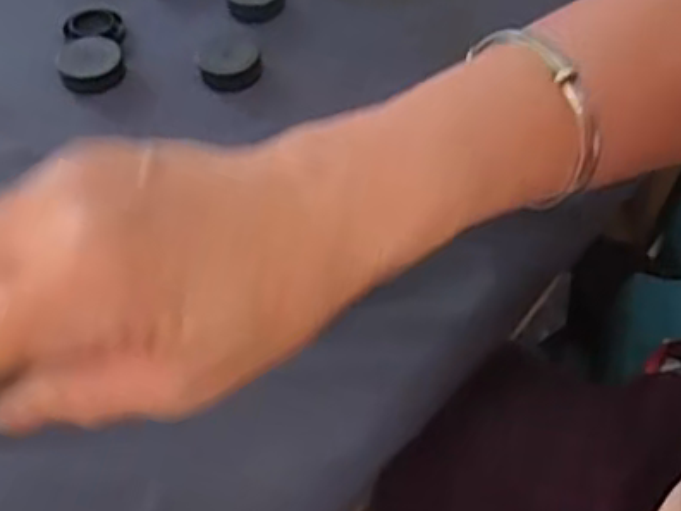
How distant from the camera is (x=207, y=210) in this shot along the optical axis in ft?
0.86

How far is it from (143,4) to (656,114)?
34.5cm

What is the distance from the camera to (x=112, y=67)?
517 millimetres

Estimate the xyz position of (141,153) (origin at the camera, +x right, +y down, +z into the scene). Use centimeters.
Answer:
(-5.5, -2.9, 28.0)

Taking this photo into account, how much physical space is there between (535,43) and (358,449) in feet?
0.61

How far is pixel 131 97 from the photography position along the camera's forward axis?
520 millimetres

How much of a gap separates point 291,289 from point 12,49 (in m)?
0.34

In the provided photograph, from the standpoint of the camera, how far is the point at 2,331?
24.5 centimetres

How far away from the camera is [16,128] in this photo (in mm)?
500

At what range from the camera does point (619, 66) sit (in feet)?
1.05

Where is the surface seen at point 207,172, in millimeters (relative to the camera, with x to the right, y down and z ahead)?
(-37, -24, 280)

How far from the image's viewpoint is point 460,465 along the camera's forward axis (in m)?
0.47

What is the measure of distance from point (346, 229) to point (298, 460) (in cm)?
15.3

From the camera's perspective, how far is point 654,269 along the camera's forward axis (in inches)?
35.30

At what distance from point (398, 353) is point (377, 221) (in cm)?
15.6

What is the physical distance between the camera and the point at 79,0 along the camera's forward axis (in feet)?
1.86

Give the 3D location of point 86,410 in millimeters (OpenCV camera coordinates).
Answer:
(-68, 41, 276)
